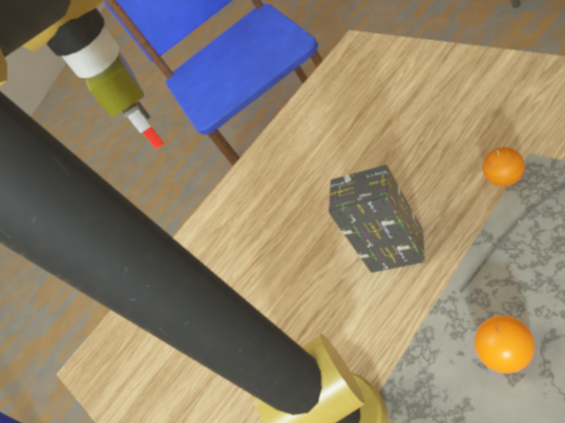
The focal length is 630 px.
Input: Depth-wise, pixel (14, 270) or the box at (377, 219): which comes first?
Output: the box at (377, 219)
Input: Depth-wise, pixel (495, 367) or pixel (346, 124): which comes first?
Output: pixel (495, 367)
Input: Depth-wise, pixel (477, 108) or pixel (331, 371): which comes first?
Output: pixel (331, 371)
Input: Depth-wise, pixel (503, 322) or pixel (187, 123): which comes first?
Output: pixel (503, 322)
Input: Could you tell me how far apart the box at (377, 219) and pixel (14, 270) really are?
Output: roughly 2244 mm
